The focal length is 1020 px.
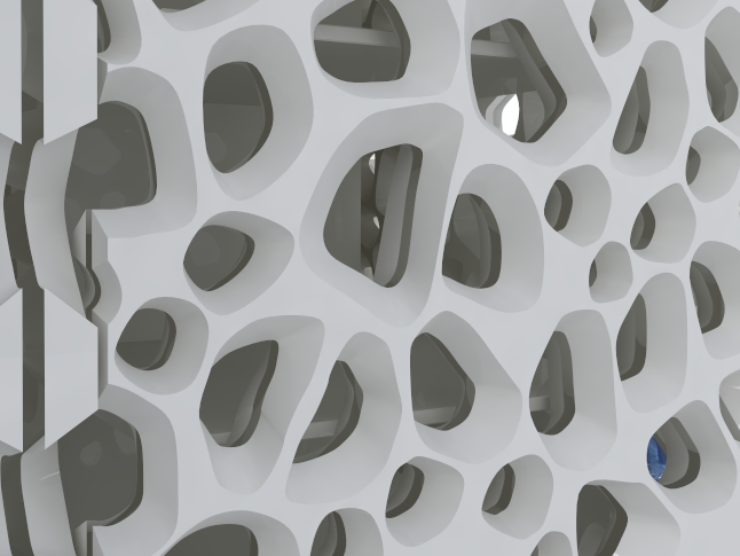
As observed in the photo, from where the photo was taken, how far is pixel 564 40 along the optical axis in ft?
4.09

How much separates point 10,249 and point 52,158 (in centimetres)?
19

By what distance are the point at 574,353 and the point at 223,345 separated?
512 mm

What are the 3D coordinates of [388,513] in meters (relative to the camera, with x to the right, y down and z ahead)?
(0.02, 0.29, 1.28)

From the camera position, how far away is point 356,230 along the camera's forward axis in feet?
7.16

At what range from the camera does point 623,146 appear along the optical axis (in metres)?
1.41

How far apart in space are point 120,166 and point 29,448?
0.98 meters

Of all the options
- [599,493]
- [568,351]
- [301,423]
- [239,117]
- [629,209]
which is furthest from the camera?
[239,117]

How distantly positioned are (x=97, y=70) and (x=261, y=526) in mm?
500

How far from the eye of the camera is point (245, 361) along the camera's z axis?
1705mm

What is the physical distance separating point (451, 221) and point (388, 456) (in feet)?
3.58

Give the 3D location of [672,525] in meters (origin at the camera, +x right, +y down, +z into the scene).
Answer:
(0.40, 0.32, 1.38)

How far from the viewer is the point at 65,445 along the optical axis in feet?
6.14

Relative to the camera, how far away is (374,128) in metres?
1.11

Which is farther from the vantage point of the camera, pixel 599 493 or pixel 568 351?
pixel 599 493

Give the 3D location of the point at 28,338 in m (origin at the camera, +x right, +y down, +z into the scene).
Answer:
(-0.34, 0.06, 0.98)

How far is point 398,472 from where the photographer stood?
2.39 meters

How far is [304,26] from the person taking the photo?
1.03 metres

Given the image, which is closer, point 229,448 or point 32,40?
point 32,40

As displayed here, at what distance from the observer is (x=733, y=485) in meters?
1.44

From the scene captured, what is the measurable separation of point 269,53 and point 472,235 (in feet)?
3.75

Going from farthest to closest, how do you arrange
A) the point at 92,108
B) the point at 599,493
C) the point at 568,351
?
the point at 599,493
the point at 568,351
the point at 92,108
